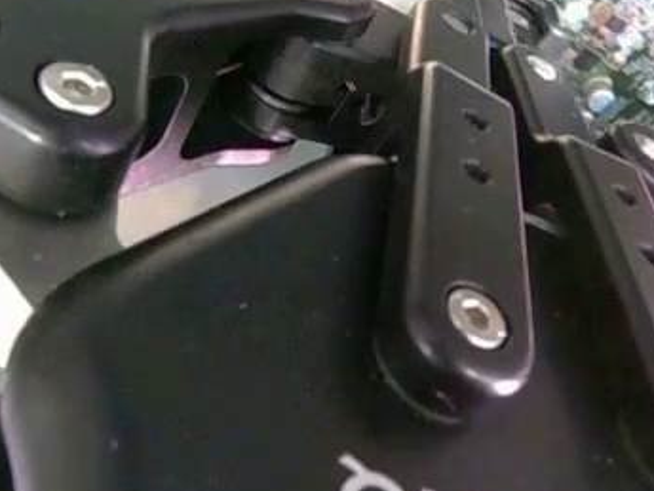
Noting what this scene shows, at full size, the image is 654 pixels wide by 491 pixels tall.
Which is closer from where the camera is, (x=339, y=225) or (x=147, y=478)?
(x=147, y=478)

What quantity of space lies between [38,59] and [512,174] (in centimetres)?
5.1

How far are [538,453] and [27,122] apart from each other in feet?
0.17

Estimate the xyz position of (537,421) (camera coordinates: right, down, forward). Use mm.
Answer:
(19, 16, 67)

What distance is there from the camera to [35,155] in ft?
0.22

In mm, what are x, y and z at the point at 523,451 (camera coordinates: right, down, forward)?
(17, 17, 63)

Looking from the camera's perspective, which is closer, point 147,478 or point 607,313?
point 147,478

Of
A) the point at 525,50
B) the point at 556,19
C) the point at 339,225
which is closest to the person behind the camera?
the point at 339,225

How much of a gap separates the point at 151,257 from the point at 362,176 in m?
0.03

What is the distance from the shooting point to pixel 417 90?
0.09m

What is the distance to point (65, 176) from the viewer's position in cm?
6.9

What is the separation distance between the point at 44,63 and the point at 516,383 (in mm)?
52

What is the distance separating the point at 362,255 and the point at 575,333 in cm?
2.4

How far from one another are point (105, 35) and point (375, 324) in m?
0.04

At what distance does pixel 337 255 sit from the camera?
0.236 feet

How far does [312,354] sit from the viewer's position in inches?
2.45

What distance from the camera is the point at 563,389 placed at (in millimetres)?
71

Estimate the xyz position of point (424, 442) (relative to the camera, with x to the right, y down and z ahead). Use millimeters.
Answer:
(8, 16, 60)

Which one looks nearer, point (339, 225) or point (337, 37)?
point (339, 225)

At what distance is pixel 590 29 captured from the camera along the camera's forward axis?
0.711 ft

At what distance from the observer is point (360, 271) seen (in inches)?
2.83

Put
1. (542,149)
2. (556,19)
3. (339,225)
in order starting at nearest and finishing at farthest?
(339,225) < (542,149) < (556,19)

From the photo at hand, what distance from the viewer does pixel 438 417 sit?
0.06 m
